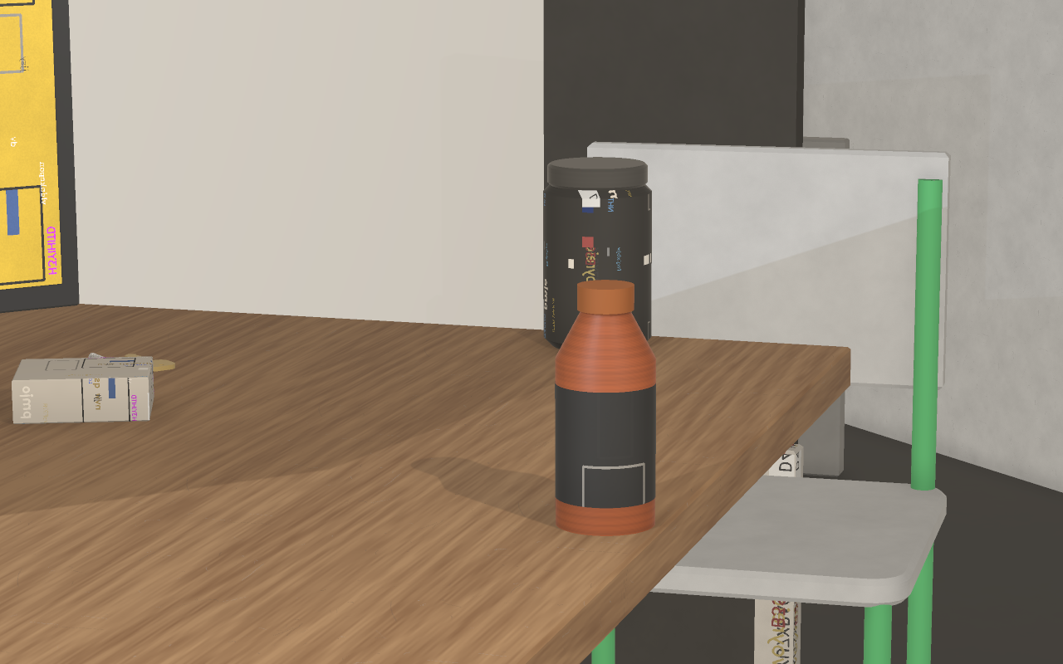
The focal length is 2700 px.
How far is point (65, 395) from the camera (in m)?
1.67
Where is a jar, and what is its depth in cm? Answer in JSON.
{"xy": [595, 236], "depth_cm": 186.7}
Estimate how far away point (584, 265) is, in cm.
187.2
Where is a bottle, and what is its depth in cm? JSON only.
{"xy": [605, 417], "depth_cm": 139.8}
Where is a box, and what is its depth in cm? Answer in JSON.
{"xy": [83, 390], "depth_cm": 167.4}
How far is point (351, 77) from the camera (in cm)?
502.6
